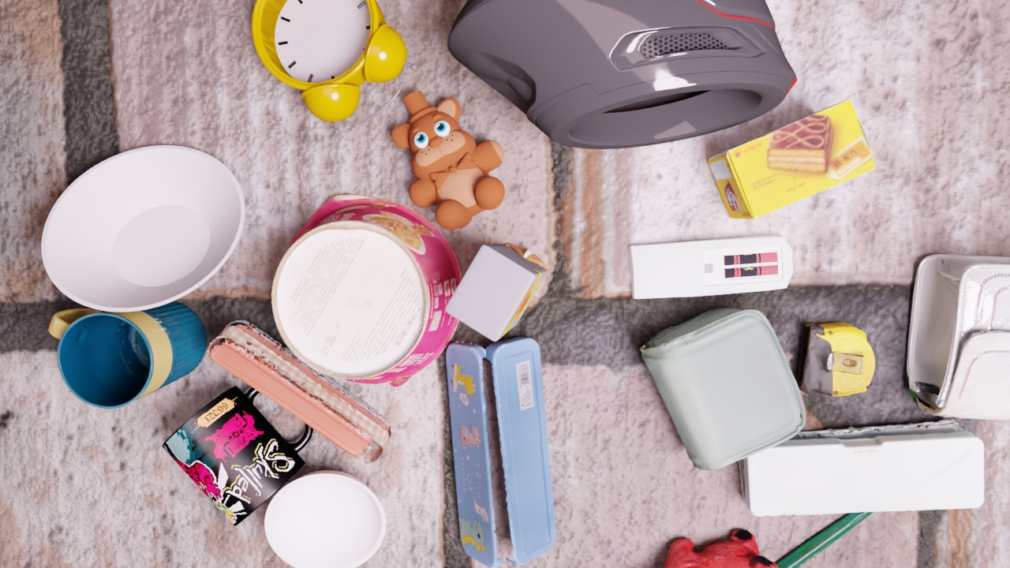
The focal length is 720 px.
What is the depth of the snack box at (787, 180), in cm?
61.3
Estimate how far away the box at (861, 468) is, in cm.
64.6
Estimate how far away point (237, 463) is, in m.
0.64
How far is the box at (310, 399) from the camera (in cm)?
67.6
